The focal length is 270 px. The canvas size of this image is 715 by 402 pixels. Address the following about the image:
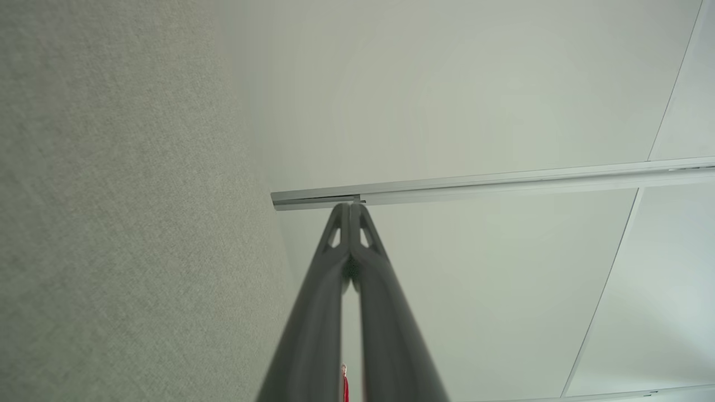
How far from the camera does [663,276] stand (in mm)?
742

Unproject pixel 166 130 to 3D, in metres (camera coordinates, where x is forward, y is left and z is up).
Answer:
(0.211, 0.150, 0.048)

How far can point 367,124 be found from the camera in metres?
0.664

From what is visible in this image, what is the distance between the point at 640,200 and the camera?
673 mm

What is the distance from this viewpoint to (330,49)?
599mm

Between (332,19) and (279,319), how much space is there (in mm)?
582

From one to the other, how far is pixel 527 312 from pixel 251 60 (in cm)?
103.7

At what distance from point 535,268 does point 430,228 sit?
32.6 centimetres

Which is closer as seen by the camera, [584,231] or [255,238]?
[255,238]

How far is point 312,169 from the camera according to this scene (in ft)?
2.352

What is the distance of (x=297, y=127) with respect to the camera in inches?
26.47

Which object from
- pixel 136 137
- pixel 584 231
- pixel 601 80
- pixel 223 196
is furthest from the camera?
pixel 584 231

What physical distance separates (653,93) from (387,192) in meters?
0.646

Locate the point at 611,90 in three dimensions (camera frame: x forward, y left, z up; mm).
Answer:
(590, -566, 226)

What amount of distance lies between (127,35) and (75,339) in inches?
7.62

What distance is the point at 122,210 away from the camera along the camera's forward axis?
0.550ft

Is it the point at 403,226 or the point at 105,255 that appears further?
the point at 403,226

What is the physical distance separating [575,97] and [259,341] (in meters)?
0.773

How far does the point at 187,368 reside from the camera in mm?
206

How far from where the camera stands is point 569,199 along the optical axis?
0.690 metres

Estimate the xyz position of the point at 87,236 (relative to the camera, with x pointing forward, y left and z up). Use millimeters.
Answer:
(145, 150, -25)

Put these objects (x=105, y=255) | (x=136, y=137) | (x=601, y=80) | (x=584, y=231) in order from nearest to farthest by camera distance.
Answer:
(x=105, y=255)
(x=136, y=137)
(x=601, y=80)
(x=584, y=231)

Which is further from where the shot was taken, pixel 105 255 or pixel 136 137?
pixel 136 137
